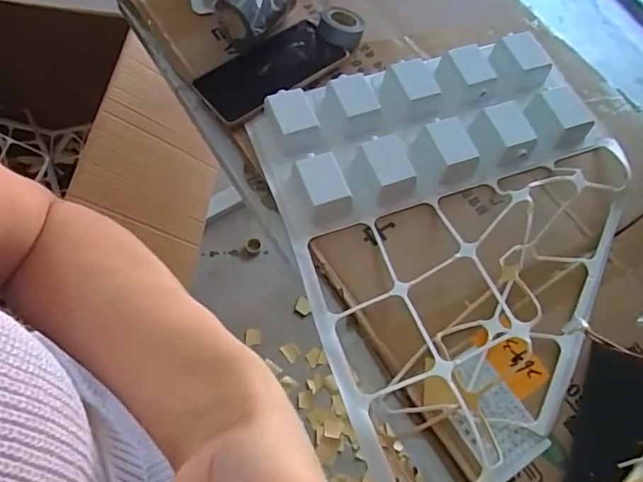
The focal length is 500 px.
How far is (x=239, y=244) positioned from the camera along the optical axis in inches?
45.78

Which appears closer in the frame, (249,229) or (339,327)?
(339,327)

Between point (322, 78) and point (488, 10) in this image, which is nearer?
point (322, 78)

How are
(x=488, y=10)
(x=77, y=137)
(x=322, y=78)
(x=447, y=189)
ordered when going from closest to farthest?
(x=447, y=189) → (x=322, y=78) → (x=488, y=10) → (x=77, y=137)

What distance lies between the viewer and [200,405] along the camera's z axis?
20.9 centimetres

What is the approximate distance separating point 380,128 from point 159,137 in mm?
386

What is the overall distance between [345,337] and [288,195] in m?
0.149

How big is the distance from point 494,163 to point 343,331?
0.768ft

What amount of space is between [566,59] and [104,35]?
708mm

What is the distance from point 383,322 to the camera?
440 millimetres

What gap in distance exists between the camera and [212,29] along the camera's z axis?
582 mm

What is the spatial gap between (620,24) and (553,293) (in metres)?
1.458

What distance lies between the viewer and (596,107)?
54.4cm

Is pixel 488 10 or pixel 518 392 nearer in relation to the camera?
pixel 518 392

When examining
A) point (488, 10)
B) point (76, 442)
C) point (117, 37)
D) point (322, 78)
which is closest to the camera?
point (76, 442)

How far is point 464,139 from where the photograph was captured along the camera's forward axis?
504mm

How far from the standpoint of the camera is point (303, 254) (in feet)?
1.519

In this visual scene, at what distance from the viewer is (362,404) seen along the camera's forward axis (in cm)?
38.1

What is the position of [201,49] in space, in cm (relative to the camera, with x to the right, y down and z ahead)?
(-13.9, -22.1, 57.5)

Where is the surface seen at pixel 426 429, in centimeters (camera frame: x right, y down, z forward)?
(8.7, 15.6, 41.1)

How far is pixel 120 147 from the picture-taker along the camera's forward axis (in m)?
0.728

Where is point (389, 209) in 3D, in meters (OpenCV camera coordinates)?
(0.067, -0.031, 0.489)
